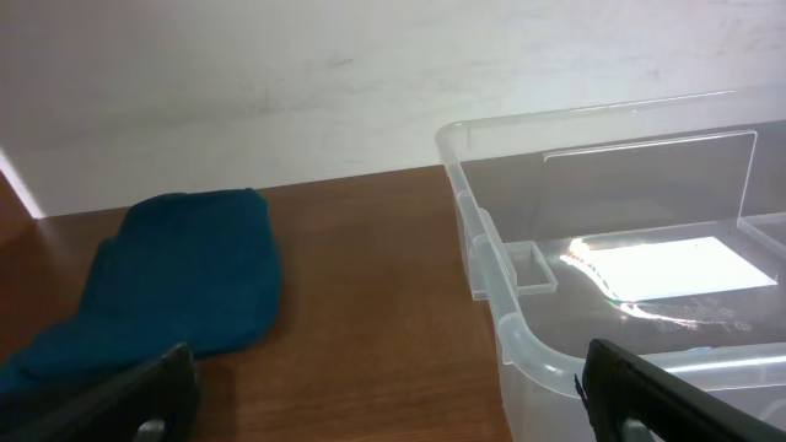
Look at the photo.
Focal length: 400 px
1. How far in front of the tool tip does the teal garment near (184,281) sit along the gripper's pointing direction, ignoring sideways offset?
~9.0 inches
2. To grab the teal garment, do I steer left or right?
left
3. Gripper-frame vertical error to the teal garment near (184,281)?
down: 5.4 inches
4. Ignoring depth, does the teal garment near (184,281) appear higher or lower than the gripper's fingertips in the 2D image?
higher
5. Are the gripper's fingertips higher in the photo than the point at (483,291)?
no
